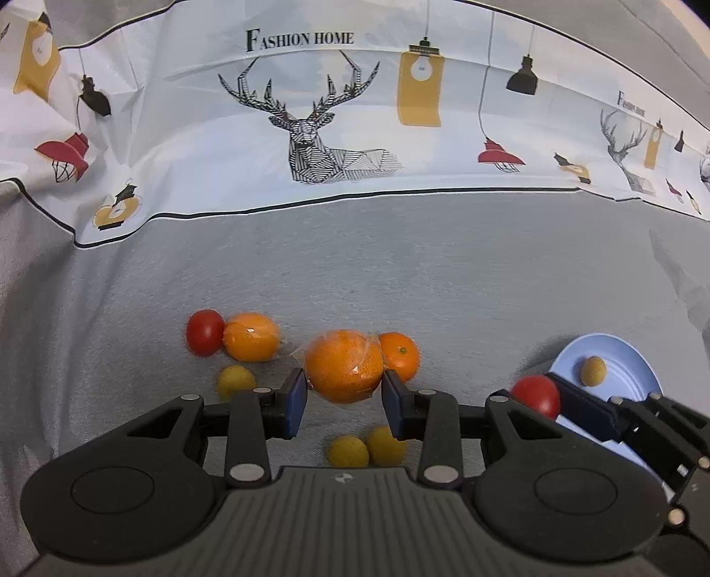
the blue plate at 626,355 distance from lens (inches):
9.5
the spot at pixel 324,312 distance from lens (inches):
10.3
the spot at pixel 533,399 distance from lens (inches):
5.3
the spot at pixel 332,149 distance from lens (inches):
14.2
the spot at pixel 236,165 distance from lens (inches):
13.1
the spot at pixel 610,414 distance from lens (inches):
4.3
